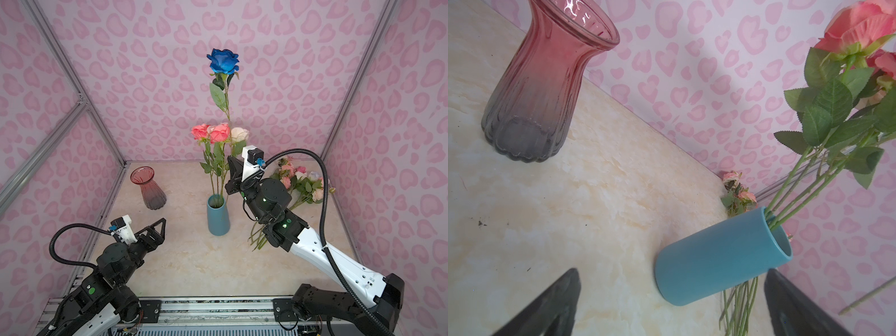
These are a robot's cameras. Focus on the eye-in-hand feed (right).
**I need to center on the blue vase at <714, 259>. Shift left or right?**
right

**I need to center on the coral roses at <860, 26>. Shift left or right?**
right

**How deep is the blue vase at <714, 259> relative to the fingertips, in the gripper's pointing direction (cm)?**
13.2

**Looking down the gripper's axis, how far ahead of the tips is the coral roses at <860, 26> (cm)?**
21.3

